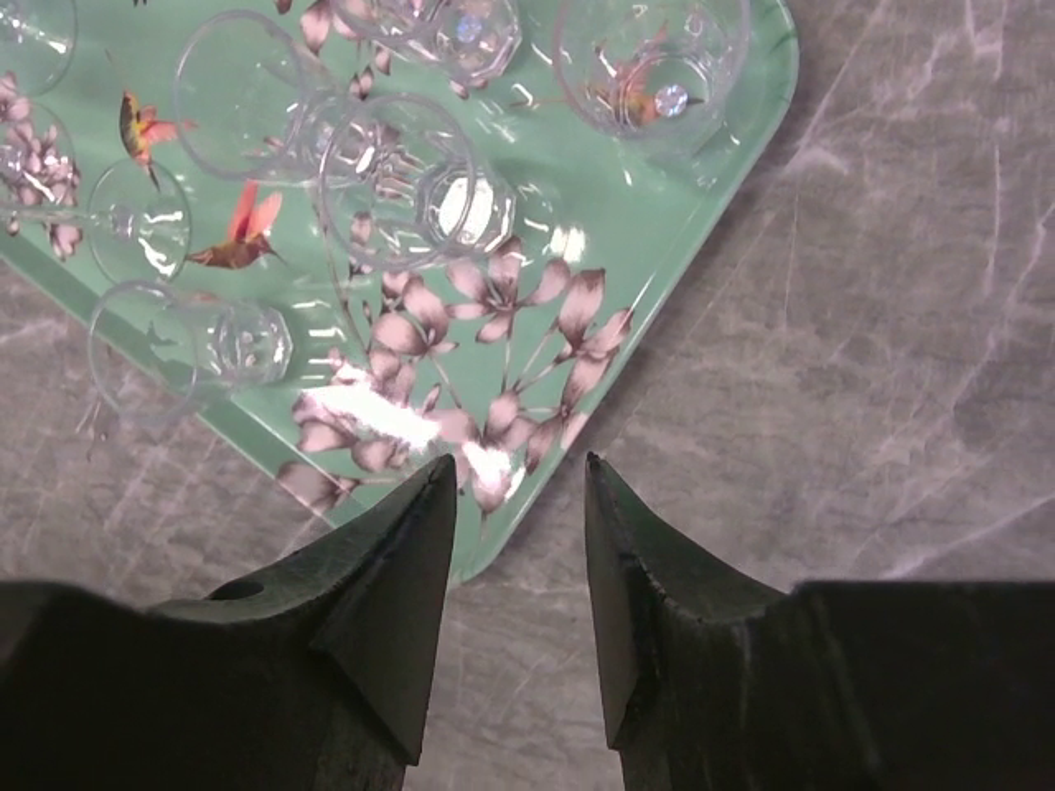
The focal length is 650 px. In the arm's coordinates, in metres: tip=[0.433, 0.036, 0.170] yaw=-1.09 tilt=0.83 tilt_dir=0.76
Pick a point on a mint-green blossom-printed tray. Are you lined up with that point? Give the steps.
Mint-green blossom-printed tray: at (503, 350)
Where the gripper would land if it went straight down: (632, 404)
Error right in the image ≈ -0.060 m
Error up in the image ≈ 0.025 m
Image right, in the arm's axes = (cos(yaw), sin(yaw)) = (cos(-1.09), sin(-1.09)) = (0.462, -0.887)
Image up, in the arm's axes = (-sin(yaw), cos(yaw)) = (0.887, 0.462)
Move = error right · image right + error up · image up = -0.060 · (0.462, -0.887) + 0.025 · (0.887, 0.462) = (-0.006, 0.065) m
New position = tip + move = (0.433, 0.036) + (-0.006, 0.065) = (0.427, 0.101) m
Length of the move = √((-0.006)² + 0.065²) = 0.065 m
Lined up (within 0.02 m)? 0.065 ≥ 0.02, so no
